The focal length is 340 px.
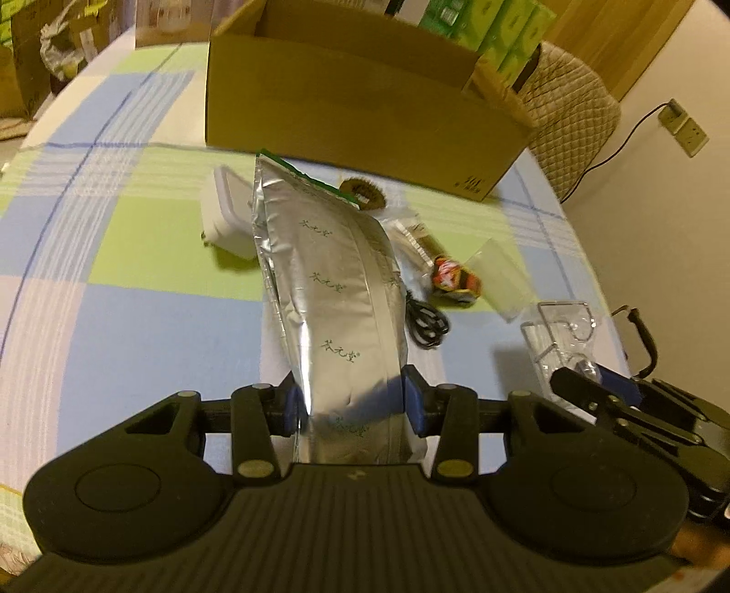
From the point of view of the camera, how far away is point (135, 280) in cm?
22.4

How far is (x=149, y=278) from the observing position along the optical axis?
0.752 feet

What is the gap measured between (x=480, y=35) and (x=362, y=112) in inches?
15.60

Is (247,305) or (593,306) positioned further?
(593,306)

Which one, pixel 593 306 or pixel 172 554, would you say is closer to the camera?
pixel 172 554

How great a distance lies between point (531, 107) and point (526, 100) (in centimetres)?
2.7

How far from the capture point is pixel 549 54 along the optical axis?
21.81 inches

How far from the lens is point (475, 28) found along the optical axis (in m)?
0.439

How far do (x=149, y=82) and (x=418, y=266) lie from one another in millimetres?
431

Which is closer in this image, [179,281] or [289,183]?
[289,183]

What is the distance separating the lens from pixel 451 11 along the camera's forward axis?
1.360 ft

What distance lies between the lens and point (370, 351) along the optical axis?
0.449ft

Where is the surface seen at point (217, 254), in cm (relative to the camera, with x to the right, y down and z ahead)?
(-11.2, -2.8, 25.9)

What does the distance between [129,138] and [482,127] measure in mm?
378

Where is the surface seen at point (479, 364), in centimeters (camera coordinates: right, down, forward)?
(10.9, 6.6, 28.5)

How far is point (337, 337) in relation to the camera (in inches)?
5.28

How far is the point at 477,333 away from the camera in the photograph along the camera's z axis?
30.1cm

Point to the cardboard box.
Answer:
(361, 110)
